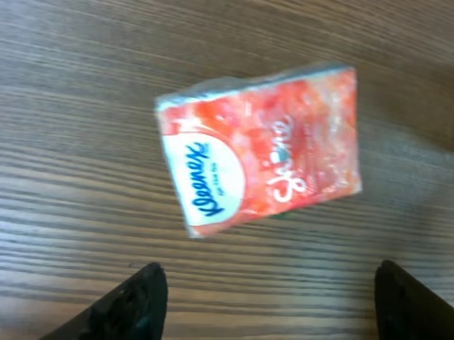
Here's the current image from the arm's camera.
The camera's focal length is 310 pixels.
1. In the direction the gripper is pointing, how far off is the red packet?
3.2 cm
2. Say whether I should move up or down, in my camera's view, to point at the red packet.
Up
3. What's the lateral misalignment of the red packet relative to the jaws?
Left 0.4 cm
